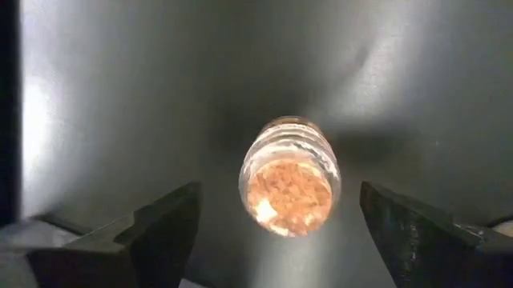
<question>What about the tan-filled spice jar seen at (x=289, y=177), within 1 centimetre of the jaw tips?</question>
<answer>no</answer>
